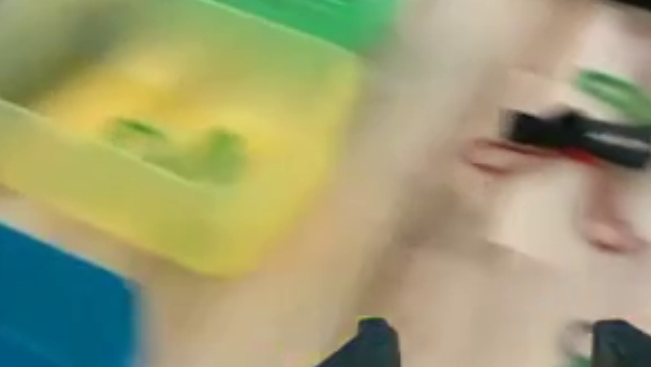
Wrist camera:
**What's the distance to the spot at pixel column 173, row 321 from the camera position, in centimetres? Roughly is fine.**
33 cm

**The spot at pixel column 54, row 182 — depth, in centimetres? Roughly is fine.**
36 cm

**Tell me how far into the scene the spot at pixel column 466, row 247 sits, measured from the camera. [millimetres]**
372 mm

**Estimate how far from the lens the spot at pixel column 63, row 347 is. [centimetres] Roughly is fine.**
31 cm

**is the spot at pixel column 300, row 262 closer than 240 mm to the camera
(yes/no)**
no

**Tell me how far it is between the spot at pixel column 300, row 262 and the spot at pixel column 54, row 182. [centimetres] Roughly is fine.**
12 cm

